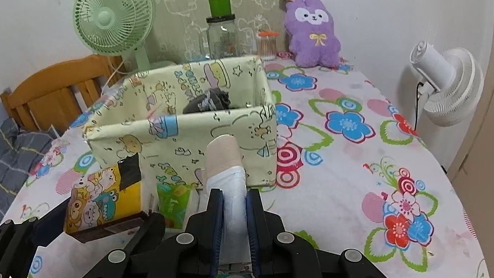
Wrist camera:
**Question:** Would a student be correct in claiming the camera is closer to the purple plush toy than to the small green packet at pixel [173, 199]?
**Answer:** no

**Question:** Which would take more copies to span the length of a table: the beige cardboard core or the purple plush toy?
**Answer:** the beige cardboard core

**Question:** To fill a windowsill from end to end, which would you need a smaller number of, the beige cardboard core or the purple plush toy?
**Answer:** the purple plush toy

**Question:** Seen from the camera, does reaching the beige cardboard core from its right put the hand between the purple plush toy and the beige cardboard core?
**Answer:** yes

**Question:** Discarding the one that sits lower in the picture, which of the purple plush toy or the beige cardboard core is kept?
**Answer:** the purple plush toy

